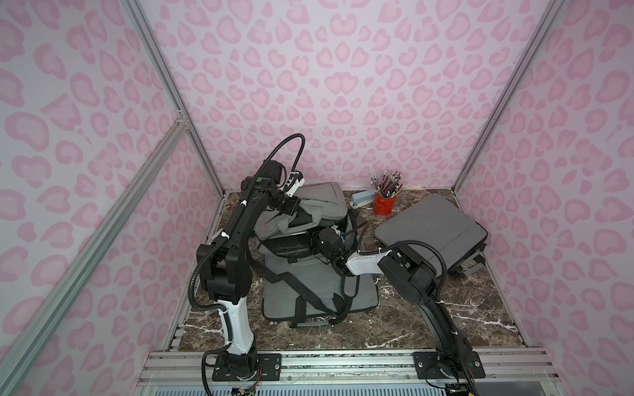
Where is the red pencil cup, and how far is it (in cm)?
(382, 205), 107.4 cm
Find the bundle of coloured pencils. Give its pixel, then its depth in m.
(391, 185), 1.045 m
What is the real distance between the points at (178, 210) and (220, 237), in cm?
53.4
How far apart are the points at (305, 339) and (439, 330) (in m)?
0.41
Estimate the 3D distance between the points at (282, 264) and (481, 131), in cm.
97.9
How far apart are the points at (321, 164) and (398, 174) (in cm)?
35.5
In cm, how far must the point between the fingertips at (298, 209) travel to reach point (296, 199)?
11.0
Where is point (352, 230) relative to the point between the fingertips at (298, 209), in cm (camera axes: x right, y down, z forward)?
20.5, 8.2, 3.5
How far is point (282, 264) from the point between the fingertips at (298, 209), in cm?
22.7
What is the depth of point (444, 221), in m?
1.07
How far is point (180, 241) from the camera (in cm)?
95.5
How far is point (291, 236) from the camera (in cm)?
97.9
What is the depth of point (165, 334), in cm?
85.8
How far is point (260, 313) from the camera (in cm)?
85.5
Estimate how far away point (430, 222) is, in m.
1.05
